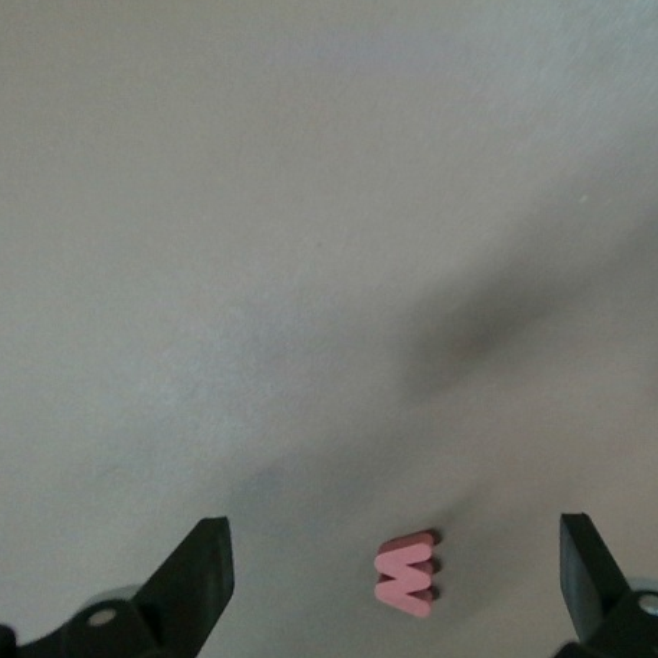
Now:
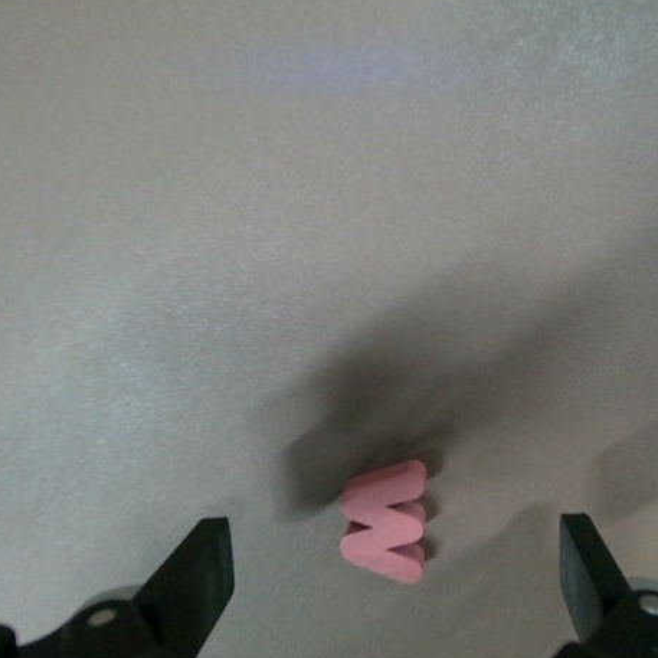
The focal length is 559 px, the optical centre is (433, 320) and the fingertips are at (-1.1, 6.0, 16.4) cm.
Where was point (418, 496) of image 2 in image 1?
[427, 558]
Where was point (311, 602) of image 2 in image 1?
[353, 628]
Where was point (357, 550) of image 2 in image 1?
[386, 593]
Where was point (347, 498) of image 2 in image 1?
[378, 560]
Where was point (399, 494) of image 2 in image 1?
[414, 557]
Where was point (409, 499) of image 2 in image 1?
[421, 560]
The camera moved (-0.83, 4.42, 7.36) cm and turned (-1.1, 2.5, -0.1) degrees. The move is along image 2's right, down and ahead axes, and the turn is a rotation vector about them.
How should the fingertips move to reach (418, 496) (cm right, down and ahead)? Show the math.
Match in image 1: (427, 558)
Lens distortion: small
Corrected for the turn = (427, 558) rotated by (1.1, -2.5, 0.1) degrees = (402, 546)
Parallax in y = 546 − 496 = 50 px
Pixels from centre = 546 − 320 = 226 px
Depth = (focal length × move down − pixels from centre × move ahead) ÷ parallax = (559 × 4.42 − 226 × 7.36) ÷ 50 = (2470.78 − 1663.36) ÷ 50 = 807.42 ÷ 50 = 16.1 cm
Right of the camera = (x − centre x) × depth ÷ focal length = (418 − 433) × 16.1 ÷ 559 = -0.4 cm
Down from the camera = (y − centre y) × depth ÷ focal length = (496 − 320) × 16.1 ÷ 559 = 5.1 cm
From the fingertips = (right, down, depth) − fingertips = (-0.4, 5.1, 16.1) − (-1.1, 6.0, 16.4) = (0.7, -0.9, -0.3) cm
Is that point where the fingertips would close? yes
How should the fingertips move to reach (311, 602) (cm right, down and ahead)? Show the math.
Match in image 1: (353, 628)
Lens distortion: small
Corrected for the turn = (353, 628) rotated by (1.1, -2.5, 0.1) degrees = (328, 616)
Parallax in x = 328 − 311 = 17 px
Pixels from centre = 328 − 433 = -105 px
Depth = (focal length × move right − pixels from centre × move ahead) ÷ parallax = (559 × (-0.83) − (-105) × 7.36) ÷ 17 = (-463.97 − (-772.8)) ÷ 17 = 308.83 ÷ 17 = 18.2 cm
Right of the camera = (x − centre x) × depth ÷ focal length = (311 − 433) × 18.2 ÷ 559 = -4.0 cm
Down from the camera = (y − centre y) × depth ÷ focal length = (602 − 320) × 18.2 ÷ 559 = 9.2 cm
From the fingertips = (right, down, depth) − fingertips = (-4.0, 9.2, 18.2) − (-1.1, 6.0, 16.4) = (-2.9, 3.2, 1.8) cm
Is that point where the fingertips would close? no
